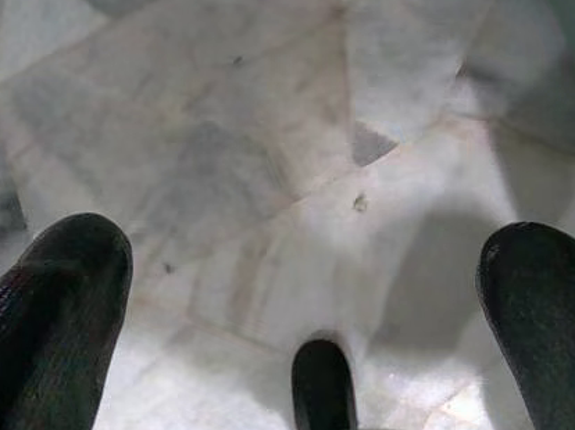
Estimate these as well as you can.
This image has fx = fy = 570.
Looking through the camera, the spot at (371,193) is about 68.5 cm away.
From the viewpoint of this photo, the spot at (346,230) is 67.8 cm away.
Depth-wise, of the spot at (513,325) and the spot at (249,333), the nearer is the spot at (513,325).
